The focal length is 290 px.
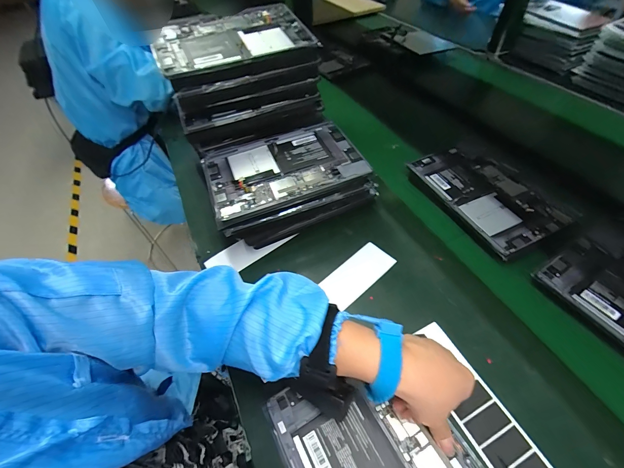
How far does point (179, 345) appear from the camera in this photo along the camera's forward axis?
0.902ft

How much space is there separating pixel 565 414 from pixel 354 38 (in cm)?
121.9

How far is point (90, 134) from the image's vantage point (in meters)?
0.84

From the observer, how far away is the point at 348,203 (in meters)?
0.51

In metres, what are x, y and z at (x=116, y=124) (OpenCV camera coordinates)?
(-0.547, -0.307, 0.805)

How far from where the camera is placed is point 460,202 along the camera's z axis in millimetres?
516

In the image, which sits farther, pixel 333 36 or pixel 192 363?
pixel 333 36

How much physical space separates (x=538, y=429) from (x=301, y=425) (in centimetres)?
26.8

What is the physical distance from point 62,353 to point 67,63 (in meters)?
0.84

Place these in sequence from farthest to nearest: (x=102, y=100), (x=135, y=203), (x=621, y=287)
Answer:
(x=135, y=203)
(x=102, y=100)
(x=621, y=287)

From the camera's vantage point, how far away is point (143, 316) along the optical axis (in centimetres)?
24.9

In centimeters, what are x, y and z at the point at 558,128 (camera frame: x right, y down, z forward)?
(69.6, -29.6, 81.0)

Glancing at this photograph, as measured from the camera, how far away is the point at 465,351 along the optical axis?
1.258 ft

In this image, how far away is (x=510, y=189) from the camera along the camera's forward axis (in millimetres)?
531

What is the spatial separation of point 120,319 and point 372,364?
0.716 feet

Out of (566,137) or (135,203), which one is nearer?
(566,137)

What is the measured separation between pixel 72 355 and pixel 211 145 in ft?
1.40

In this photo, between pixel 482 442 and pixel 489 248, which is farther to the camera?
pixel 489 248

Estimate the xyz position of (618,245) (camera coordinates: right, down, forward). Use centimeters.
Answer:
(46.2, 1.8, 43.3)

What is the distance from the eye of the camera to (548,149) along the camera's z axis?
861mm

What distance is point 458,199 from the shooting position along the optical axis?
518 mm

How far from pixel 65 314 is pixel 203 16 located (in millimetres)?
528

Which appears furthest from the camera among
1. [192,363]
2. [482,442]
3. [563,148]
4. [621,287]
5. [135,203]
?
[135,203]
